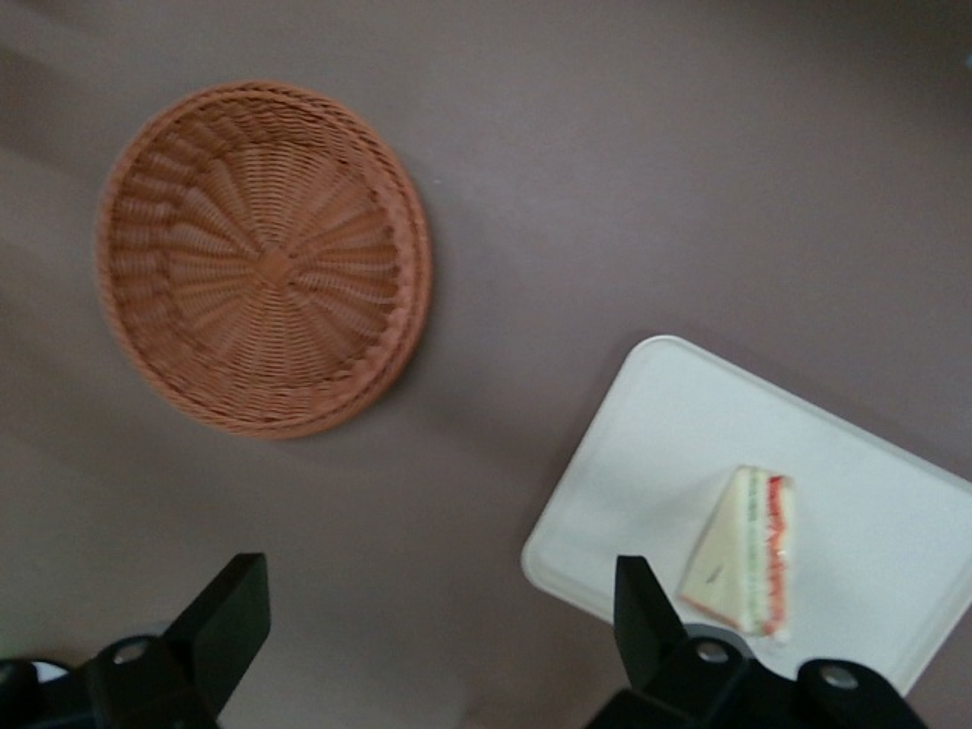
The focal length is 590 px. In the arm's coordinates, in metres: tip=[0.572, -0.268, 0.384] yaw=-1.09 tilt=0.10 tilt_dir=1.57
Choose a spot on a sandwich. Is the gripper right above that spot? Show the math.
Sandwich: pixel (744, 555)
Spot straight below the gripper: (510, 379)
Gap right in the image: about 0.205 m
Gap up in the image: about -0.150 m
Image right, in the arm's axes = (cos(yaw), sin(yaw)) = (cos(-1.09), sin(-1.09)) = (0.462, -0.887)
Image up, in the arm's axes = (-sin(yaw), cos(yaw)) = (0.887, 0.462)
Move = gap right * image right + gap up * image up = 0.205 * (0.462, -0.887) + (-0.150) * (0.887, 0.462) = (-0.038, -0.251) m
Target = tip + move = (0.572, -0.268) + (-0.038, -0.251) = (0.534, -0.519) m
Length of the move = sqrt((-0.038)^2 + (-0.251)^2) = 0.254 m
Lined up (within 0.02 m)? 0.254 >= 0.02, so no
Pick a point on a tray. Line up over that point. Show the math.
Tray: pixel (653, 457)
Spot straight below the gripper: (510, 379)
Gap right in the image: about 0.130 m
Gap up in the image: about -0.072 m
Image right, in the arm's axes = (cos(yaw), sin(yaw)) = (cos(-1.09), sin(-1.09)) = (0.462, -0.887)
Image up, in the arm's axes = (-sin(yaw), cos(yaw)) = (0.887, 0.462)
Move = gap right * image right + gap up * image up = 0.130 * (0.462, -0.887) + (-0.072) * (0.887, 0.462) = (-0.004, -0.149) m
Target = tip + move = (0.572, -0.268) + (-0.004, -0.149) = (0.568, -0.417) m
Length of the move = sqrt((-0.004)^2 + (-0.149)^2) = 0.149 m
Lined up before moving (within 0.02 m)? 0.149 >= 0.02, so no
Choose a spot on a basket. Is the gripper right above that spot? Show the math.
Basket: pixel (266, 258)
Spot straight below the gripper: (510, 379)
Gap right in the image: about -0.219 m
Gap up in the image: about 0.111 m
Image right, in the arm's axes = (cos(yaw), sin(yaw)) = (cos(-1.09), sin(-1.09)) = (0.462, -0.887)
Image up, in the arm's axes = (-sin(yaw), cos(yaw)) = (0.887, 0.462)
Move = gap right * image right + gap up * image up = -0.219 * (0.462, -0.887) + 0.111 * (0.887, 0.462) = (-0.003, 0.246) m
Target = tip + move = (0.572, -0.268) + (-0.003, 0.246) = (0.569, -0.022) m
Length of the move = sqrt((-0.003)^2 + 0.246^2) = 0.246 m
Lined up (within 0.02 m)? 0.246 >= 0.02, so no
